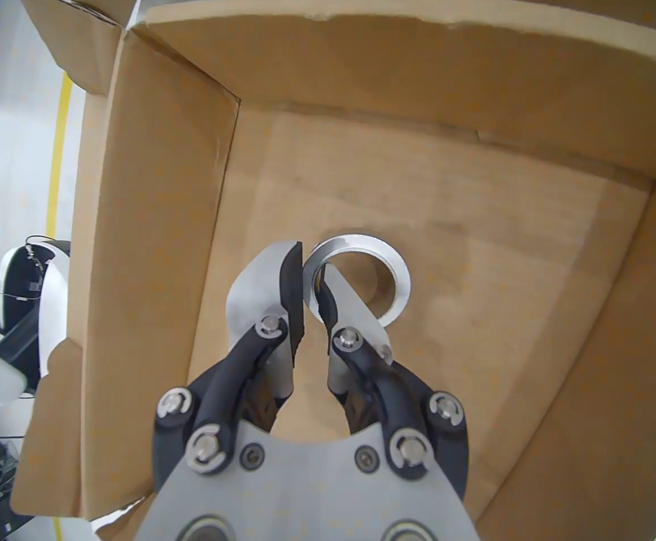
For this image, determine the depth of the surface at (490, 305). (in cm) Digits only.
12.8
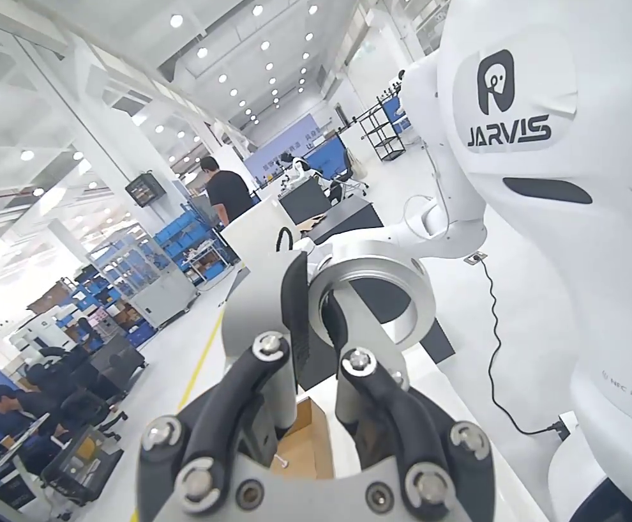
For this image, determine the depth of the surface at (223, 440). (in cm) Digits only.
6.6
